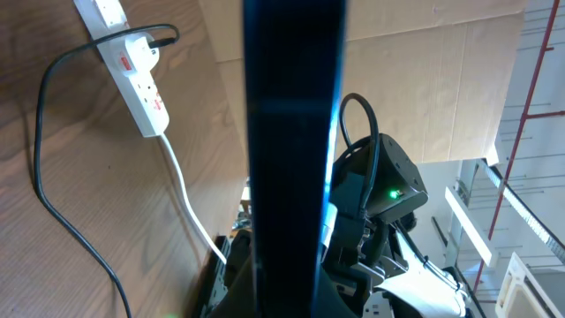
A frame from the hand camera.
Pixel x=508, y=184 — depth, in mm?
3536 mm.
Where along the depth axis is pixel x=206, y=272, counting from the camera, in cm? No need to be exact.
62 cm.
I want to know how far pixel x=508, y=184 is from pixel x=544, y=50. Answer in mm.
1600 mm.
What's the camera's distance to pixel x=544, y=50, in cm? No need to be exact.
273 cm.
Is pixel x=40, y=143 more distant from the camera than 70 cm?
Nope.
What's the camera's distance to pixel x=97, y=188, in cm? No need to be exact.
36 cm.
